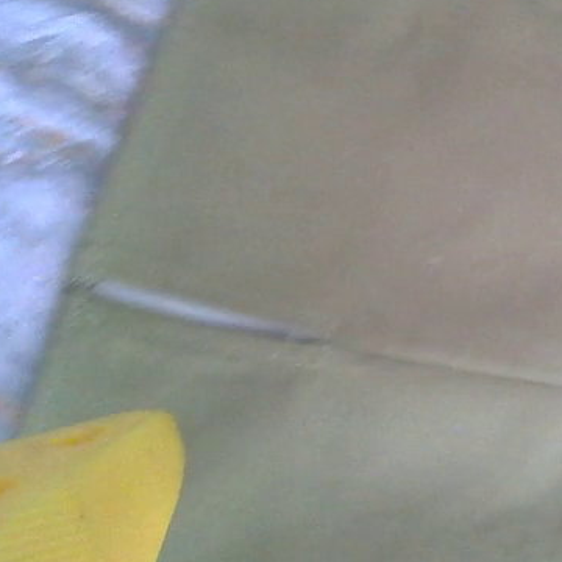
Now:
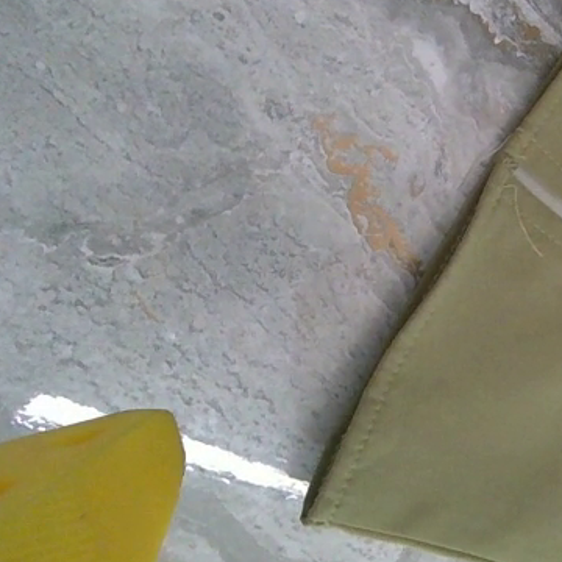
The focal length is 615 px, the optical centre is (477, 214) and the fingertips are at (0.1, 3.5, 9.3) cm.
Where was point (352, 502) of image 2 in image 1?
out of view
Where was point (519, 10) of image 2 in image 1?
[25, 121]
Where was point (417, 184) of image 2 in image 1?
out of view
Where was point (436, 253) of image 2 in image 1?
[23, 396]
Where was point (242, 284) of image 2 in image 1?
out of view
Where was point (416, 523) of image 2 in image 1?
out of view
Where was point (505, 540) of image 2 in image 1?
out of view
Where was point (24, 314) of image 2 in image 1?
out of view
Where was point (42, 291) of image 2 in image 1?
out of view
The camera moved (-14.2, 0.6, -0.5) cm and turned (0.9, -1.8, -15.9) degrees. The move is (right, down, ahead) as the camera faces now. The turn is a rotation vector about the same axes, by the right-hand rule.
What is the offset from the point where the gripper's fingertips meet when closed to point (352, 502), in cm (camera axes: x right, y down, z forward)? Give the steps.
In image 1: out of view, so can't triangulate
Depth by eye ≈ 19.8 cm
Right of the camera = (x - centre x) × depth / focal length = (352 - 477) × 19.8 / 615 = -4.0 cm
Down from the camera = (y - centre y) × depth / focal length = (502 - 214) × 19.8 / 615 = 9.3 cm
From the fingertips = (right, down, depth) - fingertips = (-4.0, 9.3, 19.8) - (0.1, 3.5, 9.3) = (-4.1, 5.8, 10.5) cm
If I closed now, would that point be between the fingertips? no
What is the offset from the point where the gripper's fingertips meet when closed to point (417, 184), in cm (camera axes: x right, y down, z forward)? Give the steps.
In image 1: out of view, so can't triangulate
Depth by eye ≈ 19.2 cm
Right of the camera = (x - centre x) × depth / focal length = (417 - 477) × 19.2 / 615 = -1.9 cm
Down from the camera = (y - centre y) × depth / focal length = (184 - 214) × 19.2 / 615 = -0.9 cm
From the fingertips = (right, down, depth) - fingertips = (-1.9, -0.9, 19.2) - (0.1, 3.5, 9.3) = (-2.0, -4.4, 9.9) cm
If I closed now, would that point be between the fingertips? no
